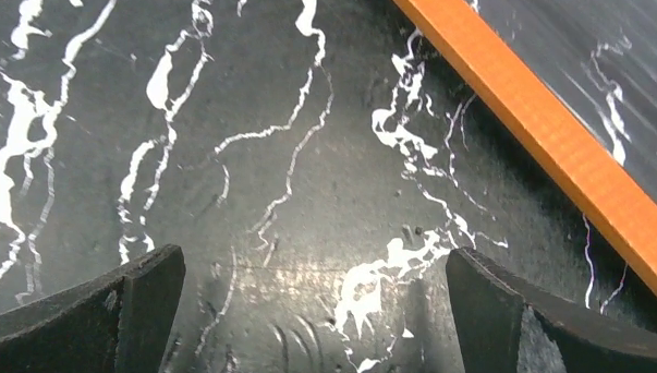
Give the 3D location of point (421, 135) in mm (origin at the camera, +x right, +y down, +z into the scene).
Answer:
(39, -21, 201)

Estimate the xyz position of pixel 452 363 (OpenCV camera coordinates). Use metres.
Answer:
(0.046, 0.066, 0.172)

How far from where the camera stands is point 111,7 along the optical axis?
0.727 ft

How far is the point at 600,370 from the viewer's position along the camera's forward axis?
0.06 meters

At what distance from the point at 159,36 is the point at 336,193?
109 mm

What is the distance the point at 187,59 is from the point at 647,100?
203 mm

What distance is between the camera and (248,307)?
0.585 feet

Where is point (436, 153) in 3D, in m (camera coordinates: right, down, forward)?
(0.046, -0.014, 0.199)

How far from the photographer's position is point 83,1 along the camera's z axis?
0.730 feet

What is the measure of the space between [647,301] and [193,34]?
0.725 ft

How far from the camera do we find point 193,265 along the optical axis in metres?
0.18

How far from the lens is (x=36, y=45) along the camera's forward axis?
21.5 centimetres

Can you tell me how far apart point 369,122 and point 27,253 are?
0.481 feet

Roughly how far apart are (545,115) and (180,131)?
5.79 inches

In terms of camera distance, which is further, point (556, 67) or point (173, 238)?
point (556, 67)

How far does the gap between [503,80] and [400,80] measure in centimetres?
4.5

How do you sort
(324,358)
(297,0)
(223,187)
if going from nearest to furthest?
(324,358) → (223,187) → (297,0)

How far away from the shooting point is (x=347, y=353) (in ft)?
0.57

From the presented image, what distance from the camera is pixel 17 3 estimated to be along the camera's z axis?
0.22 meters

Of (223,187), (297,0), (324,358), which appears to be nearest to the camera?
(324,358)

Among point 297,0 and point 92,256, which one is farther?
point 297,0

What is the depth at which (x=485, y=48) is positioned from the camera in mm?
188

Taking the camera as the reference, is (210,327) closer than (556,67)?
Yes
